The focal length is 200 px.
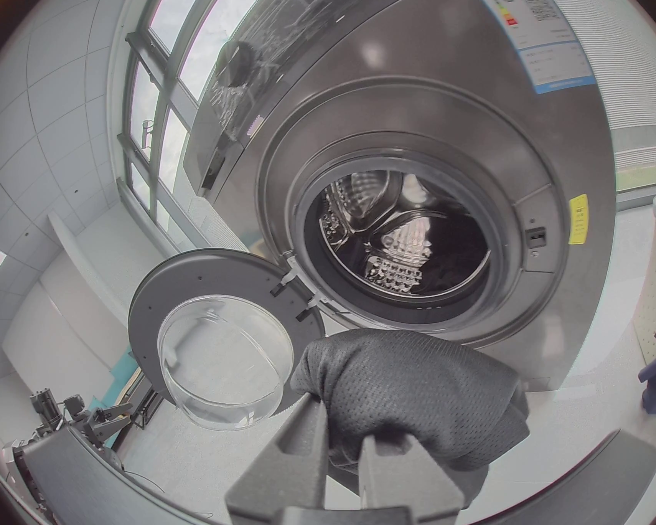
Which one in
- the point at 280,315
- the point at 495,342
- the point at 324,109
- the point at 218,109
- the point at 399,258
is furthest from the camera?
the point at 399,258

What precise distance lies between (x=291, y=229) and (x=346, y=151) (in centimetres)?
16.2

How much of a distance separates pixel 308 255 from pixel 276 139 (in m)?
0.193

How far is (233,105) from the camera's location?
199 mm

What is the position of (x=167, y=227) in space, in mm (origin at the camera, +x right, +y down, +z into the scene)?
(-2717, -622, 2834)

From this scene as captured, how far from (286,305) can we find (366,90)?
1.175 feet

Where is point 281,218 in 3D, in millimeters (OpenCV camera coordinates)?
(-79, -75, 329)

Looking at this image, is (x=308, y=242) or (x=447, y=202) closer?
(x=308, y=242)

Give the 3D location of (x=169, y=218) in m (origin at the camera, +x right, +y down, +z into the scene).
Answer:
(-2.393, -0.688, 2.536)

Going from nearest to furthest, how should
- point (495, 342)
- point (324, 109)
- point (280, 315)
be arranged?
point (324, 109)
point (495, 342)
point (280, 315)

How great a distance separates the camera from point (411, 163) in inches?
6.74

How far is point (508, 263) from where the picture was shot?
177 millimetres

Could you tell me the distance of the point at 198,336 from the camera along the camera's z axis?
33.3 centimetres

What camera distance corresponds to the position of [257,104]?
191 millimetres

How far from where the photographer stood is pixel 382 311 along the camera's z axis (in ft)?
1.287

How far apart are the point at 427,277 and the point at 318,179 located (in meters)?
0.373

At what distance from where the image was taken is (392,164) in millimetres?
181

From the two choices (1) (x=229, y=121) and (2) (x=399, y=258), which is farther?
(2) (x=399, y=258)

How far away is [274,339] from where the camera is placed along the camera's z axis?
15.03 inches

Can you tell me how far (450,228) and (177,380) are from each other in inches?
30.23

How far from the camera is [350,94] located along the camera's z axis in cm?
15.5

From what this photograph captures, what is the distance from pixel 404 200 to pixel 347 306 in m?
0.309

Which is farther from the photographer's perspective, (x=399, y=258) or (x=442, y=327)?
(x=399, y=258)
